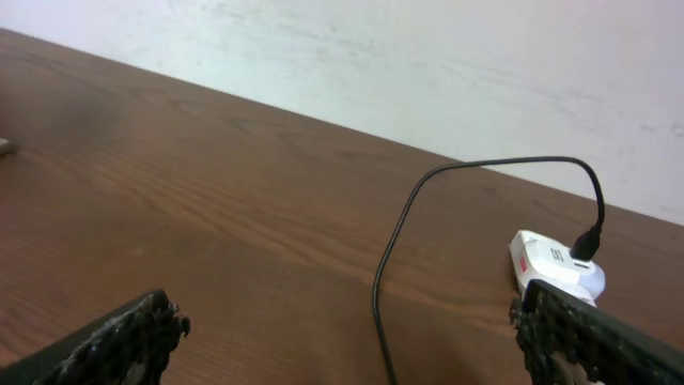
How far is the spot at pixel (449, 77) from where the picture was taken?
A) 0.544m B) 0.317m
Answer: A
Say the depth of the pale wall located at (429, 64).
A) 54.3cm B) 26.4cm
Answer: A
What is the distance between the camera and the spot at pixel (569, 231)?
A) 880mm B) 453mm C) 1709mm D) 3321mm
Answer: B
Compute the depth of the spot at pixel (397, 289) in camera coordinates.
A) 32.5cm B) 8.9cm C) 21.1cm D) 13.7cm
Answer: A
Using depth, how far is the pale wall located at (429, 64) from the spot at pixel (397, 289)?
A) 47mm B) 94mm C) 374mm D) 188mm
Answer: C
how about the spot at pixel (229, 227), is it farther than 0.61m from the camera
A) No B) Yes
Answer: A
